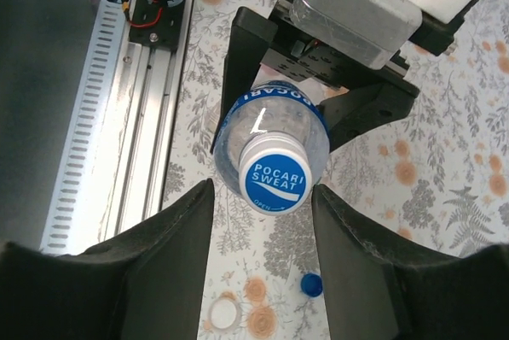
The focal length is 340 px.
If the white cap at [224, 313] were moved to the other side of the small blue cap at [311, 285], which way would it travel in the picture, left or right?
right
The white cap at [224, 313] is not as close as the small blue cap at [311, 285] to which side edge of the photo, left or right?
right
